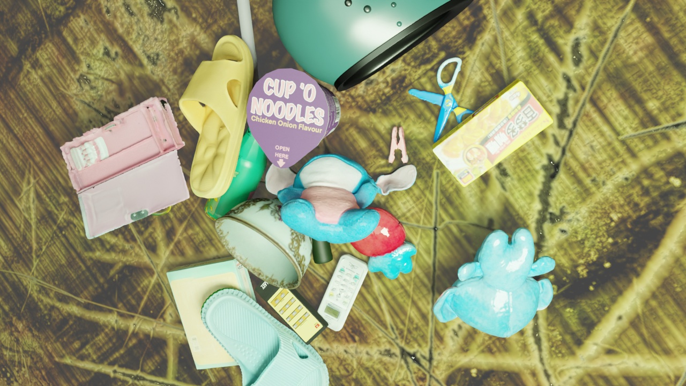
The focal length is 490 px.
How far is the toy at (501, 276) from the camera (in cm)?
70.1
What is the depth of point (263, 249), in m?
0.725
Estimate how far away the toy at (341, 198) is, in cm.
70.6
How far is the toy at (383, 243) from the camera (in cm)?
76.8
